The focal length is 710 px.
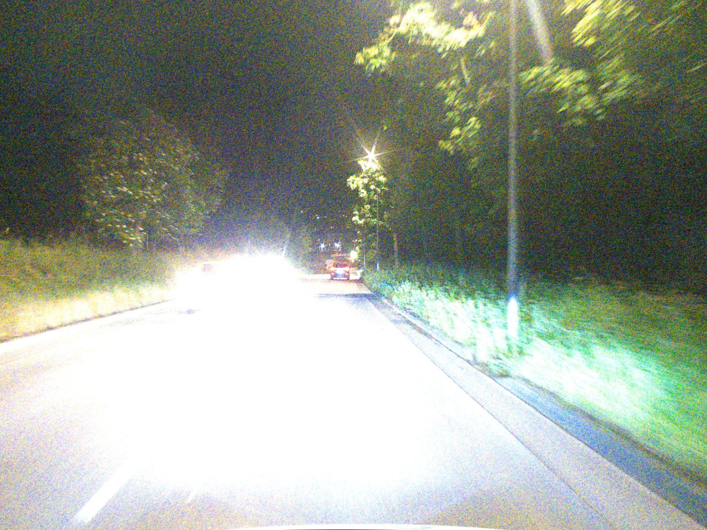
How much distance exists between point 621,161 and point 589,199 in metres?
3.92

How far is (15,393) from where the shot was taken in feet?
26.7

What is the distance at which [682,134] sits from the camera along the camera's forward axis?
916 centimetres

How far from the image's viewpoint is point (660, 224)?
78.3ft

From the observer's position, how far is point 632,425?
594cm

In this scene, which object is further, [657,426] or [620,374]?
[620,374]

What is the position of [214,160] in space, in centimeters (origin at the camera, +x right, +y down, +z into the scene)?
(-683, -486, 3479)

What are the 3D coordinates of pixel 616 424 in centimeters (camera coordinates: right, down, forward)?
(224, 129, 612)

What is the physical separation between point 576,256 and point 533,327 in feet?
63.0

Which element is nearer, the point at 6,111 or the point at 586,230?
the point at 586,230

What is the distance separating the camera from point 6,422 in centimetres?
678

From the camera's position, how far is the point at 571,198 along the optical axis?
2883cm

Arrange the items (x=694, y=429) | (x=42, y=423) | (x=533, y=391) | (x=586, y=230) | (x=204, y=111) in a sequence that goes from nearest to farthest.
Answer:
1. (x=694, y=429)
2. (x=42, y=423)
3. (x=533, y=391)
4. (x=586, y=230)
5. (x=204, y=111)

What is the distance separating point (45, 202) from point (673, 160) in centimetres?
4646

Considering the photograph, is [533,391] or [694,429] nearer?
[694,429]

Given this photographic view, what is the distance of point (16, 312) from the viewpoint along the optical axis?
41.3ft

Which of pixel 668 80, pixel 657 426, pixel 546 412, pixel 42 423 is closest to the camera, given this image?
pixel 657 426

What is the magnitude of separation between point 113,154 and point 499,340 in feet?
65.6

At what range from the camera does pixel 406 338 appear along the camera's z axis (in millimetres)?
14682

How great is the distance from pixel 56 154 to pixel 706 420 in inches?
2099

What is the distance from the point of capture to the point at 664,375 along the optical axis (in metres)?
5.81

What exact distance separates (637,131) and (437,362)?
1362 cm

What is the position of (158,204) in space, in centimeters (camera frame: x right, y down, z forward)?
(-794, -234, 2892)
